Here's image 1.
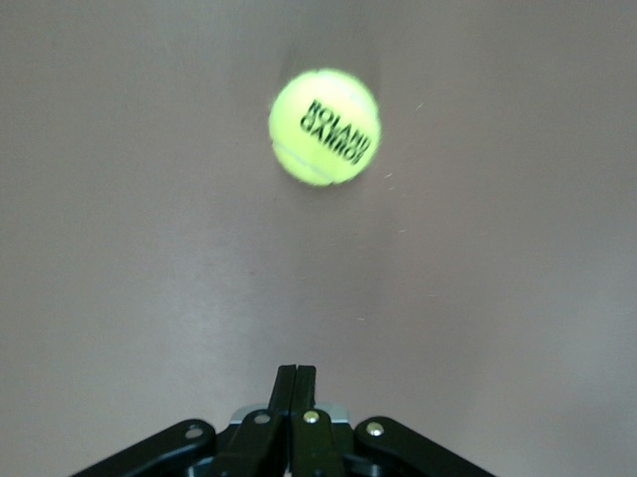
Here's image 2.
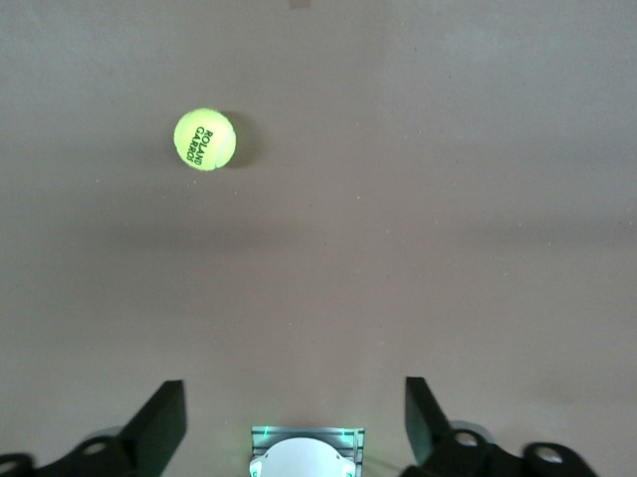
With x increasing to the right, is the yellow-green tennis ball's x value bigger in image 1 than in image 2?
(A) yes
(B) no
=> A
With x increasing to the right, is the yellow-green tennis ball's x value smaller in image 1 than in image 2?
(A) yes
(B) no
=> B
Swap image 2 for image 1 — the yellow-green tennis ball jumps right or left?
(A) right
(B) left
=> A
